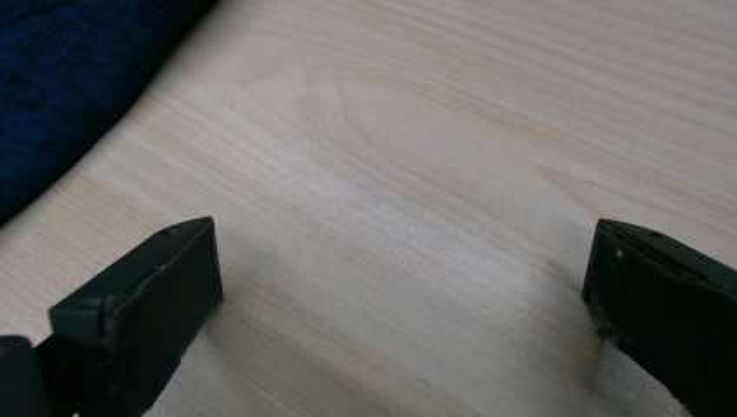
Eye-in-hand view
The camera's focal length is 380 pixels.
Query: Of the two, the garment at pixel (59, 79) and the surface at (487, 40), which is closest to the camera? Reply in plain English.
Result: The garment at pixel (59, 79) is in front.
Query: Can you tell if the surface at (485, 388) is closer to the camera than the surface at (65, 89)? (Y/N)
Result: Y
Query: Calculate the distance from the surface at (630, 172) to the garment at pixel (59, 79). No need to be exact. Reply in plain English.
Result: approx 18 cm
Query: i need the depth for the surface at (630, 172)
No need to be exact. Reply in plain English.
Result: Estimated at 12 cm.
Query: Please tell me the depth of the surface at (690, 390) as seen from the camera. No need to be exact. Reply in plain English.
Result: Around 6 cm.
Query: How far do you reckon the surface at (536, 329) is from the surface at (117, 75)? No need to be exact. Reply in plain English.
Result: Approximately 15 cm.
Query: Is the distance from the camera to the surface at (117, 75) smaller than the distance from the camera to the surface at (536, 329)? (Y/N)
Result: N
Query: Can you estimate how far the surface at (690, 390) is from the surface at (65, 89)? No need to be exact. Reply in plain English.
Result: I get 18 cm.
